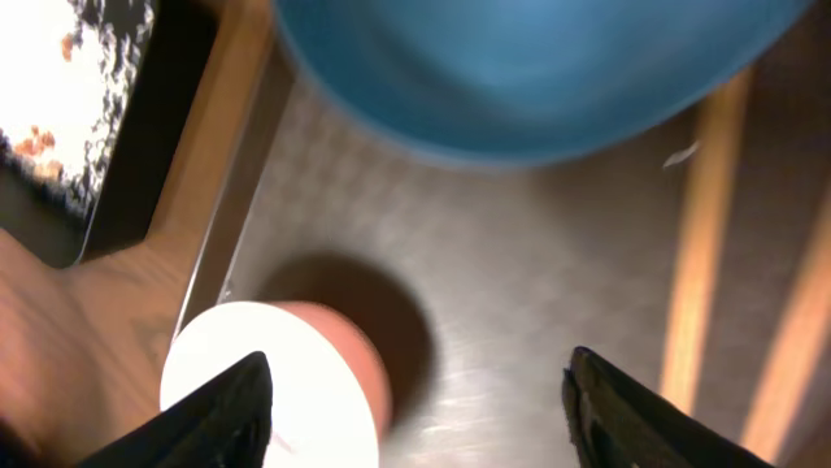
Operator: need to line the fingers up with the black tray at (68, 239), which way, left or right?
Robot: left
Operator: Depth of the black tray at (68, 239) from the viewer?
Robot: 0.266 m
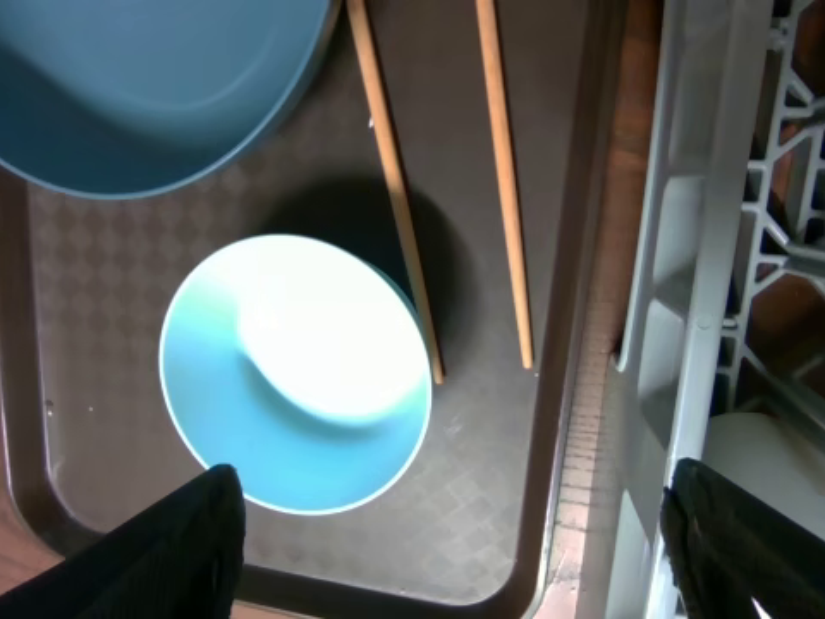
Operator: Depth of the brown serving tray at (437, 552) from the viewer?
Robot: 0.283 m
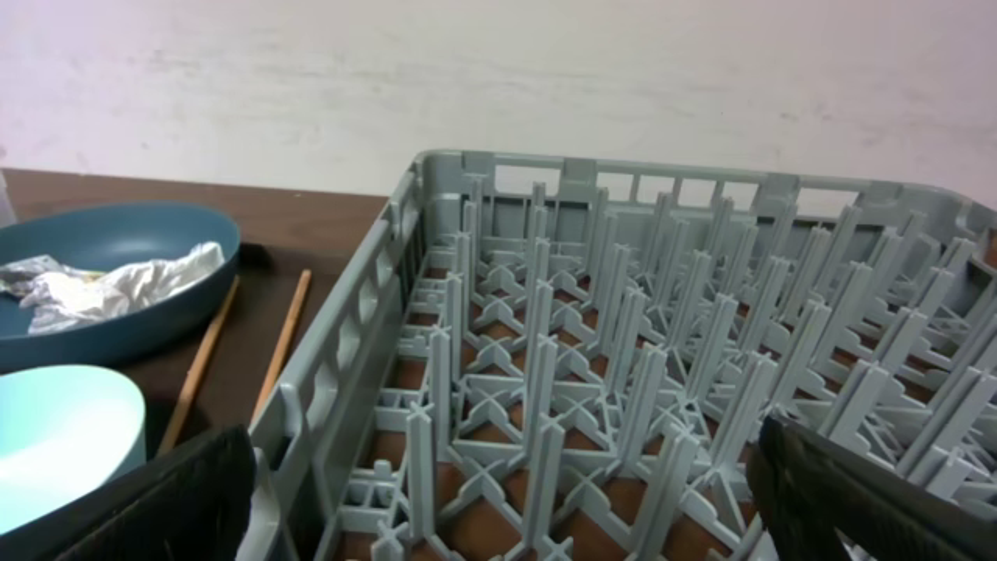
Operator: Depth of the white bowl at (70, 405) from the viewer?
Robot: 0.275 m
